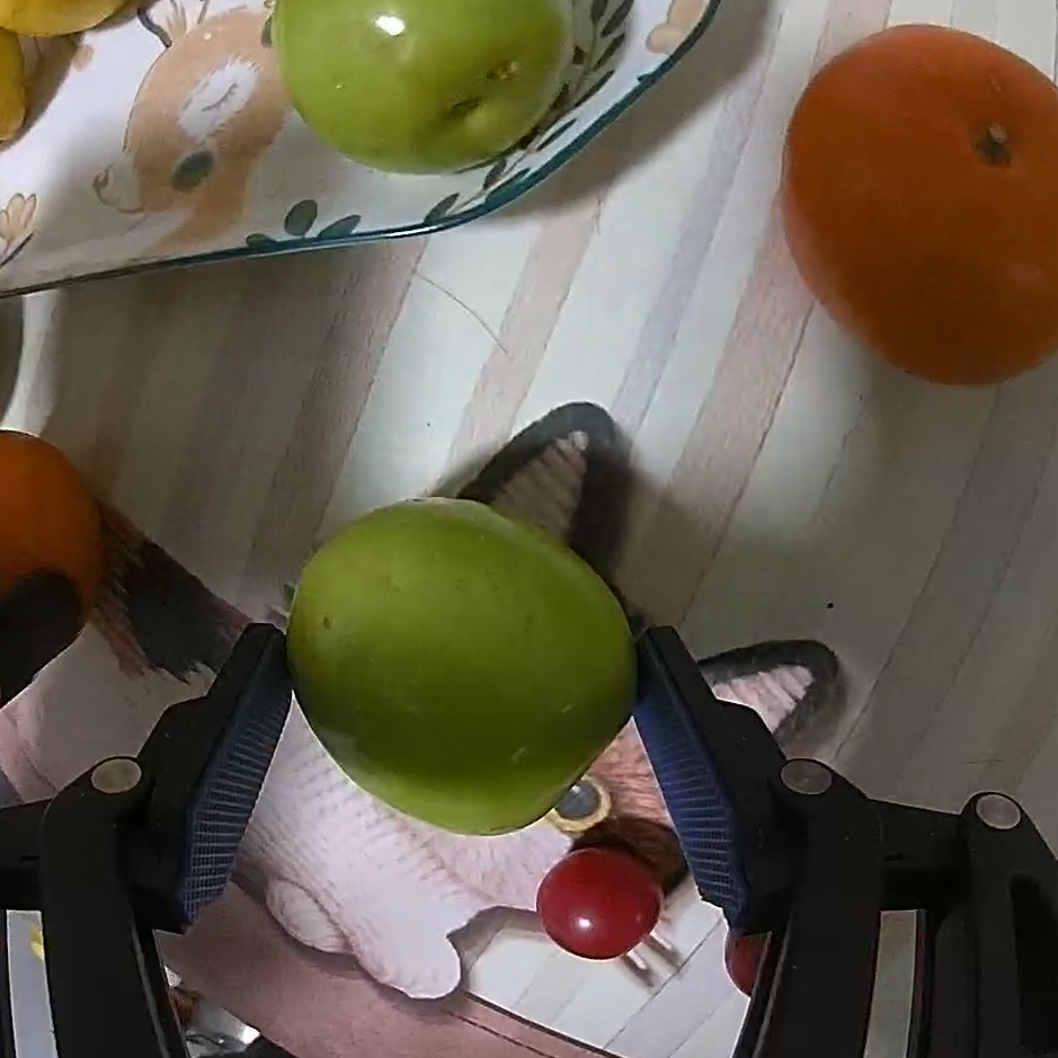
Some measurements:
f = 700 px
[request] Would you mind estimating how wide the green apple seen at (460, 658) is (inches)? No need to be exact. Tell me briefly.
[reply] Just about 2 in.
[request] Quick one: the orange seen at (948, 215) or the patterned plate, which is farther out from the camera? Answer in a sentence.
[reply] The patterned plate is further.
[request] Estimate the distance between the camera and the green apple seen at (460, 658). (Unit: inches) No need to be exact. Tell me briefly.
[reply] Roughly 4 in from the viewpoint.
